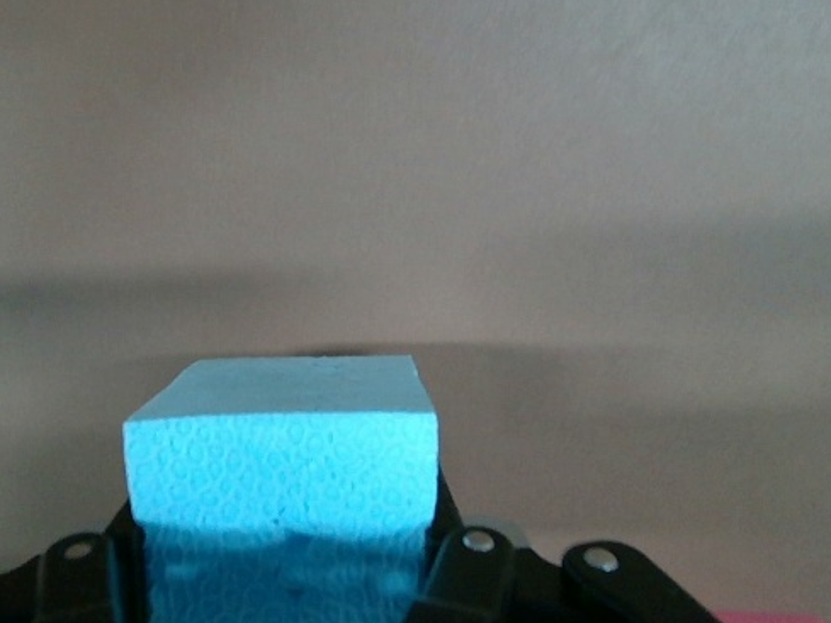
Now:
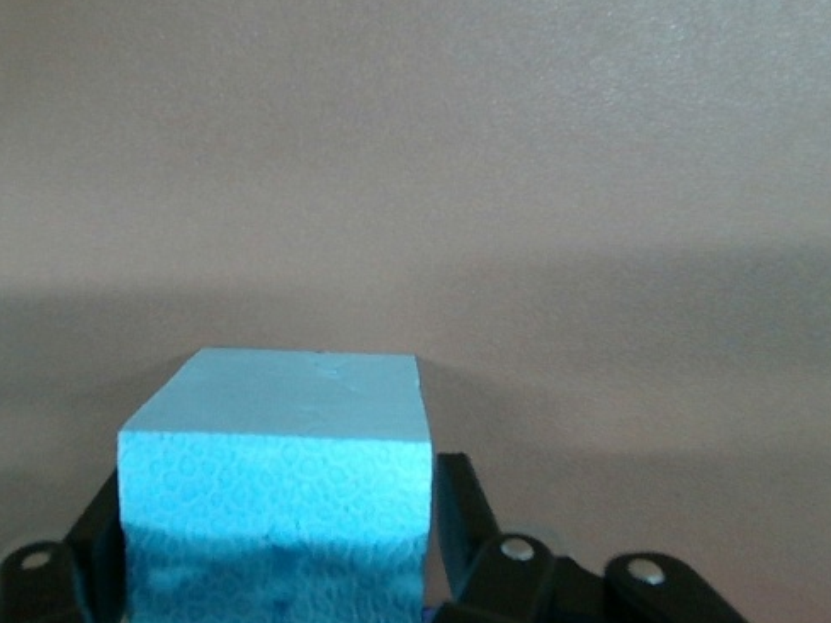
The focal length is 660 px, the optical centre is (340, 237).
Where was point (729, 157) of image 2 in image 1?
[689, 229]
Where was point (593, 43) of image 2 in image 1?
[572, 138]
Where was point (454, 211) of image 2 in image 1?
[459, 278]
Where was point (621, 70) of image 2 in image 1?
[595, 160]
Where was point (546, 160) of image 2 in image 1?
[534, 235]
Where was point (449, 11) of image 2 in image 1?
[450, 115]
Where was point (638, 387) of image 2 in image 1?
[615, 418]
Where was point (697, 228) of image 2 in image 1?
[662, 288]
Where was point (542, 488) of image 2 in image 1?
[537, 499]
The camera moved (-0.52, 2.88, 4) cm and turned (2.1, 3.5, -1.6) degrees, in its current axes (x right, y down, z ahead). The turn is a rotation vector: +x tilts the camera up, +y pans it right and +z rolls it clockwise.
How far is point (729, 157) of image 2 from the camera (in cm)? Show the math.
In image 1: (689, 229)
Lens distortion: small
Corrected for the turn = (689, 229) rotated by (-2.1, -3.5, 1.6) degrees = (639, 262)
Disparity in y = 262 − 157 = 105 px
Pixels from centre = 262 − 237 = 25 px
Depth = (focal length × move down − pixels from centre × move ahead) ÷ disparity = (660 × 2.88 − 25 × 4) ÷ 105 = (1900.8 − 100) ÷ 105 = 1800.8 ÷ 105 = 17.2 cm
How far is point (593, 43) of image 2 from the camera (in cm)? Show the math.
In image 1: (572, 138)
Lens distortion: small
Corrected for the turn = (572, 138) rotated by (-2.1, -3.5, 1.6) degrees = (529, 170)
Disparity in y = 170 − 43 = 127 px
Pixels from centre = 170 − 237 = -67 px
Depth = (focal length × move down − pixels from centre × move ahead) ÷ disparity = (660 × 2.88 − (-67) × 4) ÷ 127 = (1900.8 − (-268)) ÷ 127 = 2168.8 ÷ 127 = 17.1 cm
